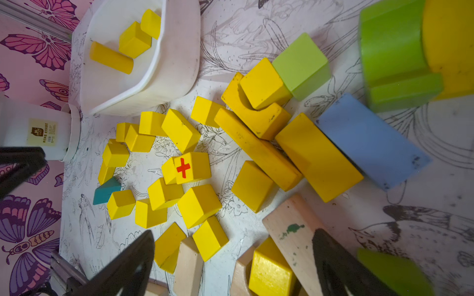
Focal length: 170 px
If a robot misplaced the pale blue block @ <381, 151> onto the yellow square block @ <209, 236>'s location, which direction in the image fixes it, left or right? right
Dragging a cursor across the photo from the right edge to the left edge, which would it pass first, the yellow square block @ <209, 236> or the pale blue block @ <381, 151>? the pale blue block
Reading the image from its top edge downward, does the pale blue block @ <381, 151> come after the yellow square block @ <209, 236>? no
